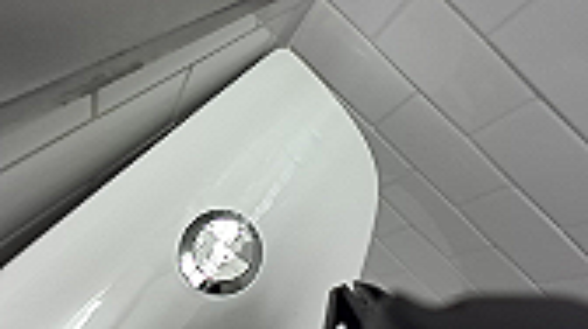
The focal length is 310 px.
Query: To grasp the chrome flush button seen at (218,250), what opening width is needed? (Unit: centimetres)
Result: roughly 5.7 cm
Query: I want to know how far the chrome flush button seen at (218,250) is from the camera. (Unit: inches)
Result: Estimated at 8.7 in.
